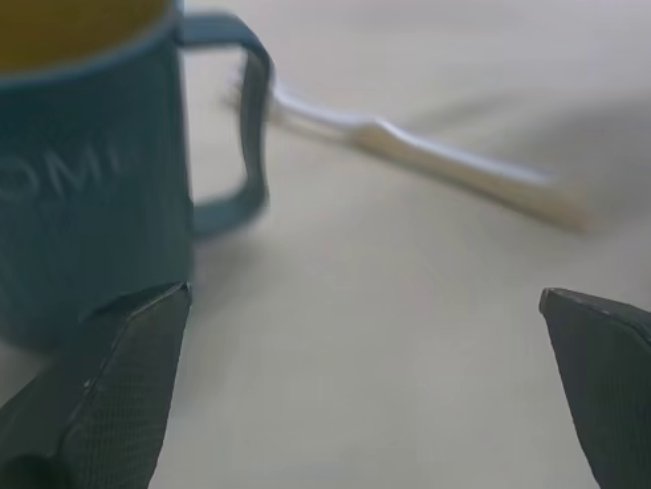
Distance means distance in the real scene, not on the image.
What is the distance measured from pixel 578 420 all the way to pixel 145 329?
0.238ft

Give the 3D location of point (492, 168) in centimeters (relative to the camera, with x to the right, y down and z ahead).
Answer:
(7.8, -3.5, 24.4)

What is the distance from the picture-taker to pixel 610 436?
7.6cm

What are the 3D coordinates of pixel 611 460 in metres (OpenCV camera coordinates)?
(0.043, 0.032, 0.075)

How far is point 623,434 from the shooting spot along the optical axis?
0.238 ft

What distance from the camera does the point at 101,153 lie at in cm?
11.7

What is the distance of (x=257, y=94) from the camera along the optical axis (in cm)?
16.8

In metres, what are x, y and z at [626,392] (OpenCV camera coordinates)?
(0.043, 0.021, 0.073)

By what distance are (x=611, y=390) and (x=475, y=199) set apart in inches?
6.74

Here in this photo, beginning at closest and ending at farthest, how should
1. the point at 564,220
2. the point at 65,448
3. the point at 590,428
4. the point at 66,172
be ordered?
1. the point at 65,448
2. the point at 590,428
3. the point at 66,172
4. the point at 564,220

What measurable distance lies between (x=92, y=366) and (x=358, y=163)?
0.197 m

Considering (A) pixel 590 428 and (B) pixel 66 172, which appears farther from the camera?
(B) pixel 66 172

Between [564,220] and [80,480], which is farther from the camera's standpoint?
[564,220]

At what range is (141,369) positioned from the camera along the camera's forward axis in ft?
0.248

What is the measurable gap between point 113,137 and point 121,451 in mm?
73

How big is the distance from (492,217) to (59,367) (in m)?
0.202

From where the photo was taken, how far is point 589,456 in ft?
0.267

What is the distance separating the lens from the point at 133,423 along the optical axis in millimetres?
73

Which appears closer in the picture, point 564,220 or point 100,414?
point 100,414

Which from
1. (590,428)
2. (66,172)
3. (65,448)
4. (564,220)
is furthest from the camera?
(564,220)

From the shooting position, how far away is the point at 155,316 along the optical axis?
8.3 cm

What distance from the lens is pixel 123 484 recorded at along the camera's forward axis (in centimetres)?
6.9
